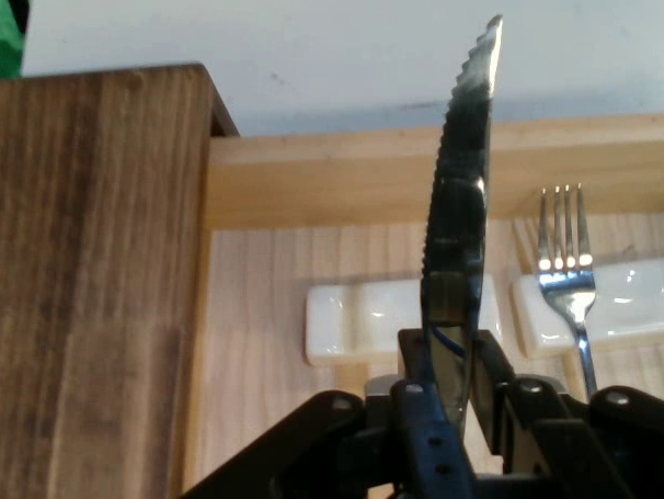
From where this photo was taken, how far away is the point at (x=547, y=344)? Tell me briefly. 13.7 inches, roughly.
Work out how far the point at (x=263, y=458) is from the camera's viewpoint. Answer in a sentence. I'd say 4.5 inches.
How far is the point at (x=65, y=288) away from the point at (x=375, y=322)? Tell me briefly. Around 6.4 inches.
